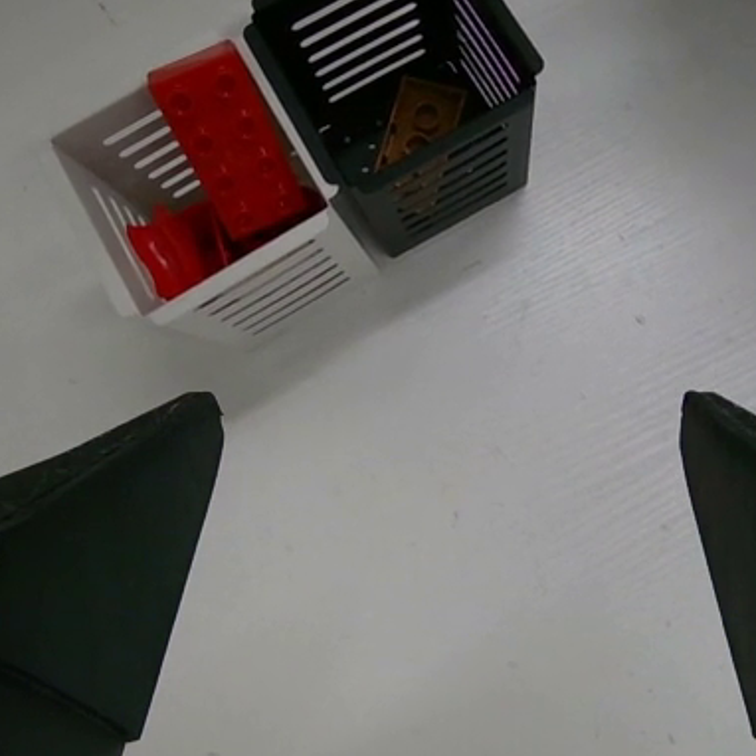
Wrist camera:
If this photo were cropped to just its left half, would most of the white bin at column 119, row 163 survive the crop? Yes.
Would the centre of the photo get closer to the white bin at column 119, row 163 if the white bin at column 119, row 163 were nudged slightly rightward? Yes.
